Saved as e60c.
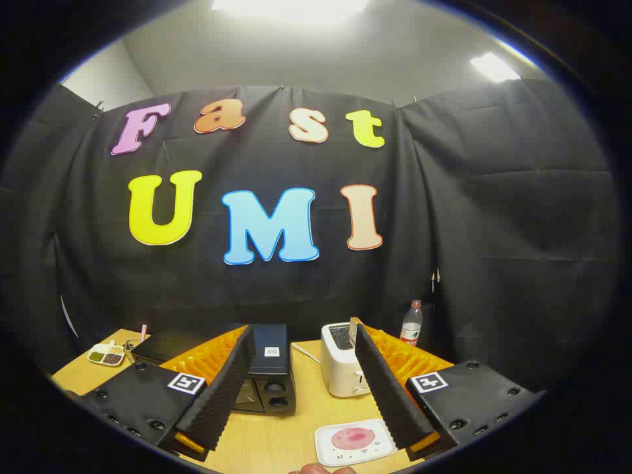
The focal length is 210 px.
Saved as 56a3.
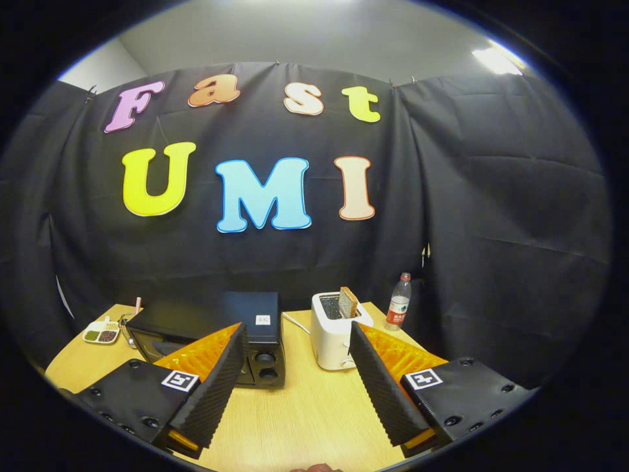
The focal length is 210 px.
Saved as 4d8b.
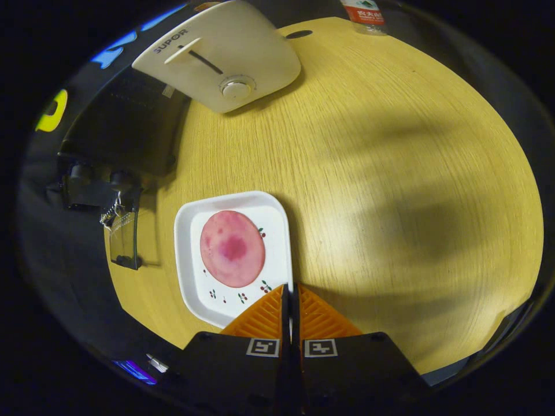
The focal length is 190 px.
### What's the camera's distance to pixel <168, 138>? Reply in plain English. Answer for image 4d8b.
23.7 cm.

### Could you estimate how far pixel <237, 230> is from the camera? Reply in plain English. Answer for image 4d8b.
16.2 cm or so.

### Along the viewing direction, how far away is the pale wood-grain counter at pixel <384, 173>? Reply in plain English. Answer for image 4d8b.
That's 11.3 cm.

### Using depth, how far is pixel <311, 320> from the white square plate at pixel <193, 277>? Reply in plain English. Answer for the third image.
Close to 15.8 cm.

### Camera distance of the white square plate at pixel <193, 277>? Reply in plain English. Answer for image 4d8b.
I'd estimate 18.9 cm.

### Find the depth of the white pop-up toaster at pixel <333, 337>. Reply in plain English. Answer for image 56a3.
Maybe 40.8 cm.

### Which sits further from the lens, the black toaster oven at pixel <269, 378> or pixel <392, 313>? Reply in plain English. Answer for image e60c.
Pixel <392, 313>.

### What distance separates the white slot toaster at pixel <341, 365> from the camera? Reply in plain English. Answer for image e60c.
The white slot toaster at pixel <341, 365> sits about 34.8 cm away.

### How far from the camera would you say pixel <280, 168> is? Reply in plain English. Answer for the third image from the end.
Looks like 78.8 cm.

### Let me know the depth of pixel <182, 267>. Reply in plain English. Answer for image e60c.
63.9 cm, roughly.

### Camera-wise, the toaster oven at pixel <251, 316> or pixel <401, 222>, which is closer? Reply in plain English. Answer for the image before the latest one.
It looks like the toaster oven at pixel <251, 316> is nearer.

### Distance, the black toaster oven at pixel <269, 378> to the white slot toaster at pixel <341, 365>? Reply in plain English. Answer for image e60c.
Roughly 15.4 cm in a straight line.

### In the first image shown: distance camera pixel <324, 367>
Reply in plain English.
The depth is 44.6 cm.

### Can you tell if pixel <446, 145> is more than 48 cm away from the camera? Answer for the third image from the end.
Yes

